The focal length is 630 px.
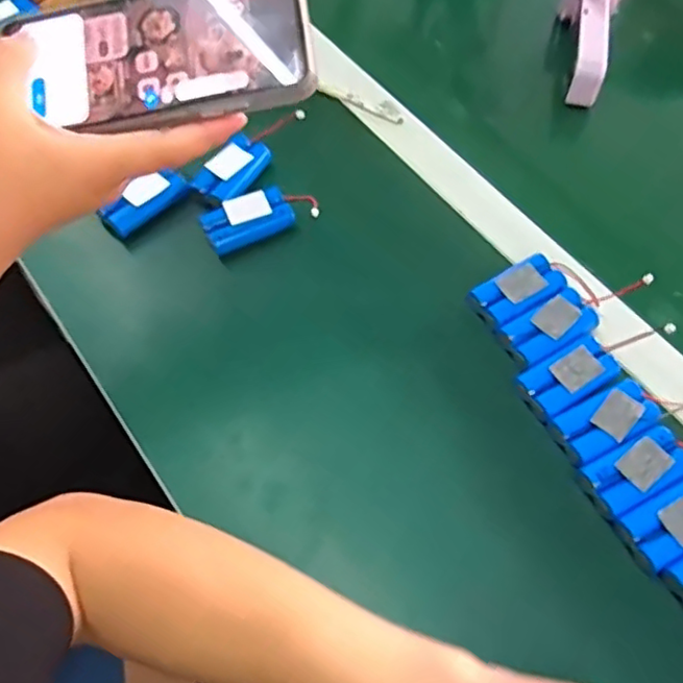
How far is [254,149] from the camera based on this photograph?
0.536 m

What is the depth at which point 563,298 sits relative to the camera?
44.5 centimetres

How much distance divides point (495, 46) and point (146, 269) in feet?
3.651

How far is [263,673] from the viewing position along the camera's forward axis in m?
0.310

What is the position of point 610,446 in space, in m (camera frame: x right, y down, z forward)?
(0.171, 0.067, 0.387)

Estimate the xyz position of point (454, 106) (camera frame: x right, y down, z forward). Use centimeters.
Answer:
(25.6, -52.5, 145.0)

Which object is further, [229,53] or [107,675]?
[107,675]

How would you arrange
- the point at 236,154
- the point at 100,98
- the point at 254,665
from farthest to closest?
1. the point at 236,154
2. the point at 100,98
3. the point at 254,665

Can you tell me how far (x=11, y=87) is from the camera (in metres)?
0.320

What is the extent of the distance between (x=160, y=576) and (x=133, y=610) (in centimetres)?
1.9

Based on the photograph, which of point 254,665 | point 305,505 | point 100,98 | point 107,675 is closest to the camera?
point 254,665

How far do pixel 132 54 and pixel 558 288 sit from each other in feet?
0.996

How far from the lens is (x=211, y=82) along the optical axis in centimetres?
33.4

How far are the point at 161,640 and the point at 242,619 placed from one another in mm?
40

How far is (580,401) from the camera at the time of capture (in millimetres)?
403

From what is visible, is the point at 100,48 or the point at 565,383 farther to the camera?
the point at 565,383

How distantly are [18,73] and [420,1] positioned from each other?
112.6cm

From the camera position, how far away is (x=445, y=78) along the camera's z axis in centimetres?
141.2

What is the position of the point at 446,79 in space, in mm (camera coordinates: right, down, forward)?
(233, -570, 1416)

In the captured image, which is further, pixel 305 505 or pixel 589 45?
pixel 589 45

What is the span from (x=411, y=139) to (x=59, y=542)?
1.358 feet

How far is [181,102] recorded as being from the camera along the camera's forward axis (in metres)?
0.337

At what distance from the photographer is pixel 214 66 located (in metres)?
0.337
